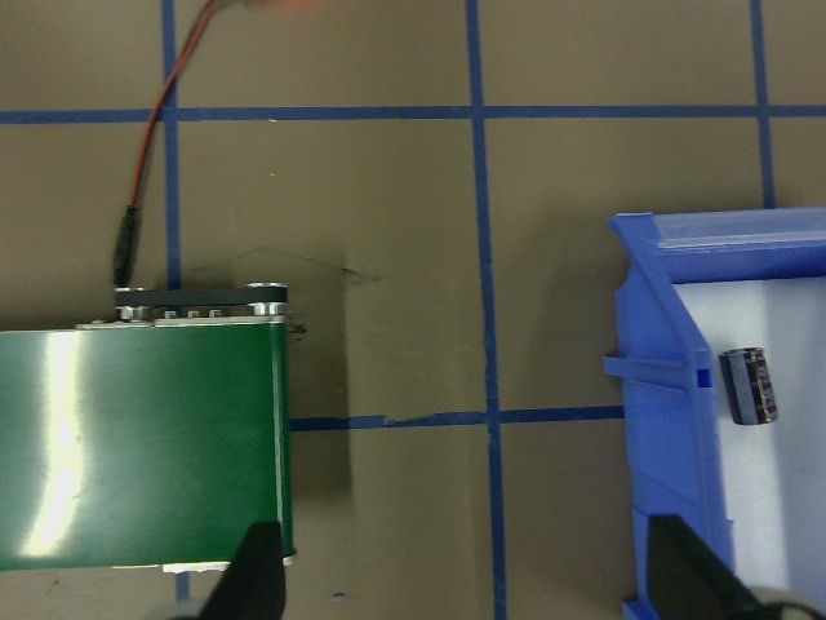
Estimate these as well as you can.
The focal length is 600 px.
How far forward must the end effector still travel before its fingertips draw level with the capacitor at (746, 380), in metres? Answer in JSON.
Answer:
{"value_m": 0.290}
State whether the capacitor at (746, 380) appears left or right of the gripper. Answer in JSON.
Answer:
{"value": "right"}
